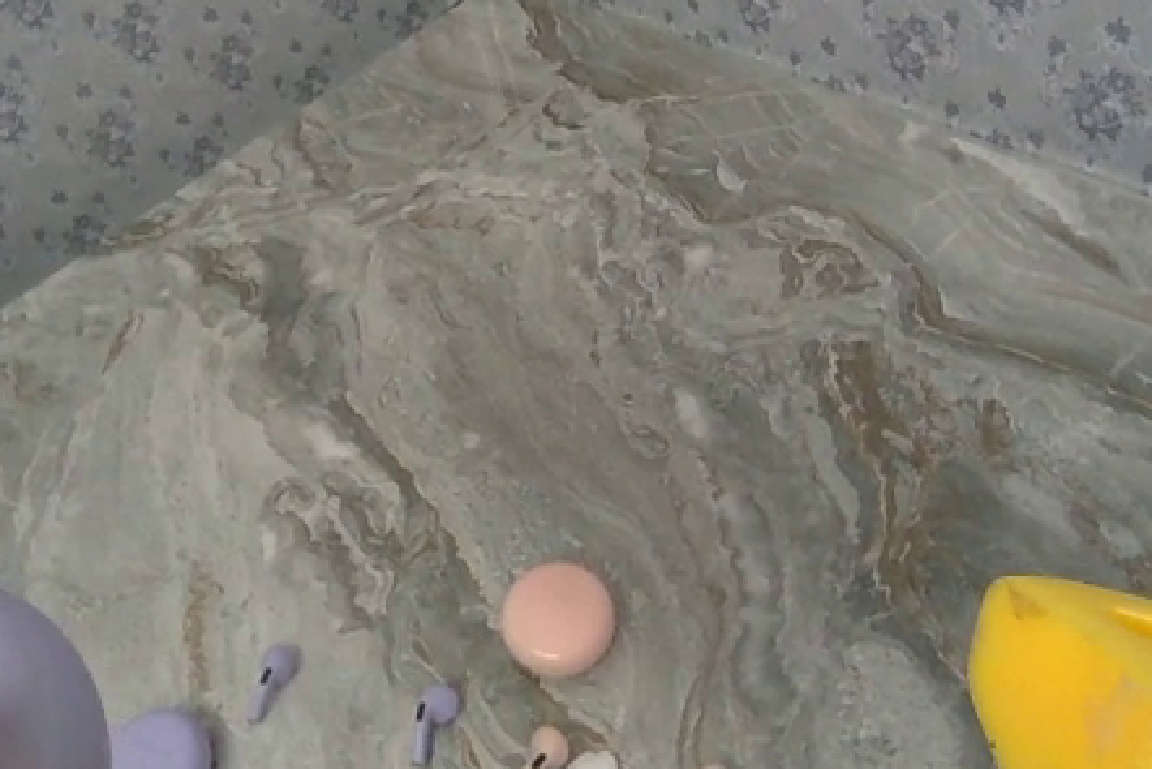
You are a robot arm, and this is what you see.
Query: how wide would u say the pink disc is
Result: Approximately 5 cm
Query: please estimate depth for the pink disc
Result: Approximately 43 cm
